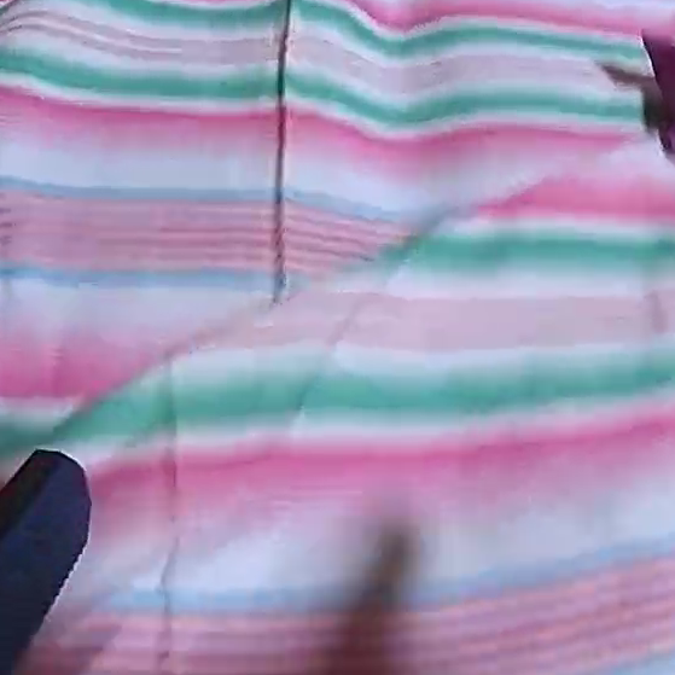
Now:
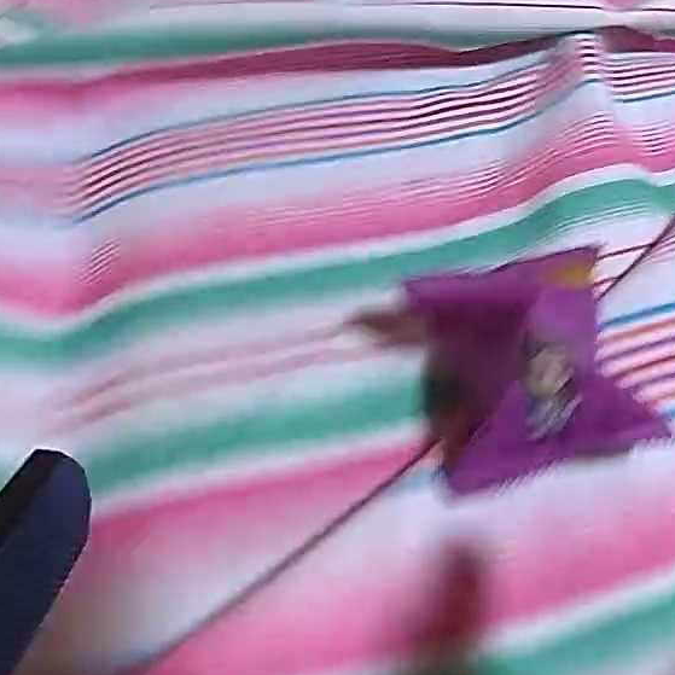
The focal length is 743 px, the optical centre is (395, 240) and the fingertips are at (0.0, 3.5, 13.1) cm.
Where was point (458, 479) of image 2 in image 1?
[674, 149]
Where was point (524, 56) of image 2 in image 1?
out of view
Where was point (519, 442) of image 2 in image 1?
out of view
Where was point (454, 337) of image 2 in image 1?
[667, 76]
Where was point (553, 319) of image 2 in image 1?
out of view
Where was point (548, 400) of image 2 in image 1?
out of view
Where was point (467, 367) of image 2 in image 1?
[671, 96]
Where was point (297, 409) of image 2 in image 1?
[573, 99]
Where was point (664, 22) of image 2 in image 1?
out of view
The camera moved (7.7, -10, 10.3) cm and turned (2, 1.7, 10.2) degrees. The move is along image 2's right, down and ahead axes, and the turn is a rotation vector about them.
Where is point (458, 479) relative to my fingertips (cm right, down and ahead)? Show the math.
Same point in image 1: (674, 149)
Lens distortion: large, but it has little effect on this depth
Corrected for the turn = (674, 149) rotated by (-2, -1.7, -10.2) degrees = (630, 131)
Disparity in y = 131 - 479 = -348 px
Pixels from centre = 131 - 240 = -109 px
Depth = (focal length * move down - pixels from centre * move ahead) / disparity = (743 * (-10) - (-109) * 10.3) / (-348) = (-7430 - (-1122.7)) / (-348) = -6307.3 / (-348) = 18.1 cm
Right of the camera ~ 1.6 cm
Down from the camera ~ 6.1 cm
From the fingertips = (right, down, depth) - fingertips = (1.6, 6.1, 18.1) - (0.0, 3.5, 13.1) = (1.6, 2.6, 5.0) cm
Is that point where the fingertips would close? no
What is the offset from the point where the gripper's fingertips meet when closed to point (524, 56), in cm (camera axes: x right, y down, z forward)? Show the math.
Same point in image 1: out of view, so can't triangulate
Depth by eye ~ 29.8 cm
Right of the camera ~ 5.4 cm
Down from the camera ~ -7.6 cm
From the fingertips = (right, down, depth) - fingertips = (5.4, -7.6, 29.8) - (0.0, 3.5, 13.1) = (5.4, -11.1, 16.7) cm
Is that point where the fingertips would close? no
